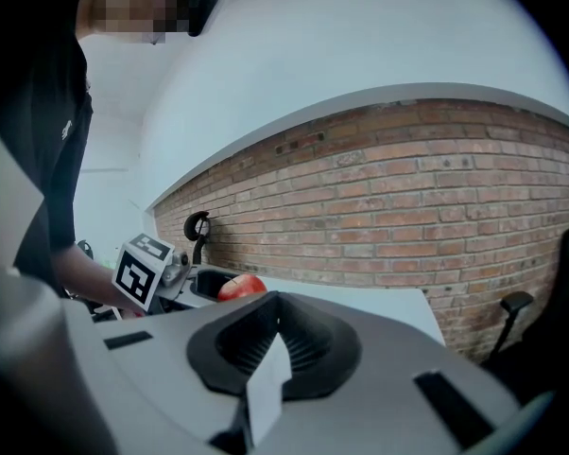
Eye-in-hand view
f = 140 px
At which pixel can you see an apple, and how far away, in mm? (240,286), 191 mm
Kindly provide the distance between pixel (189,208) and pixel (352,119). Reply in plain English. About 1212 mm, straight-line.
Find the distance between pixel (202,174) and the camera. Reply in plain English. 872 mm, roughly.
